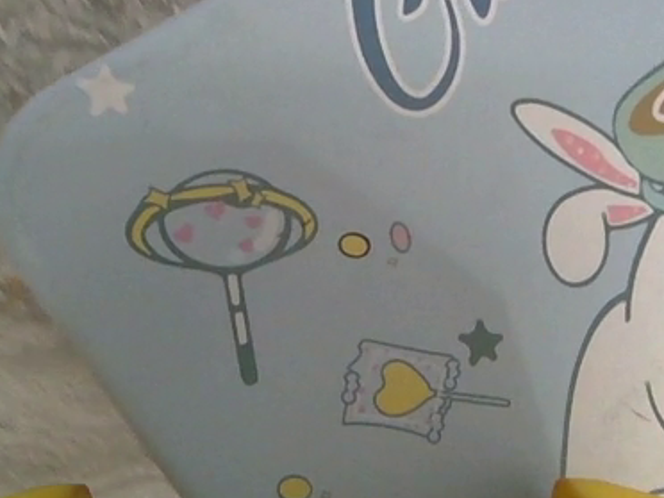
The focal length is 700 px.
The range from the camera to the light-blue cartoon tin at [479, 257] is 3.9 inches.
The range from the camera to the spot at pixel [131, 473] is 5.9 inches.
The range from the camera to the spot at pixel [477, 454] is 3.9 inches.
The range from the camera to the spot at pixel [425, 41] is 3.8 inches.
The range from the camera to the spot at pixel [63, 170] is 3.3 inches.
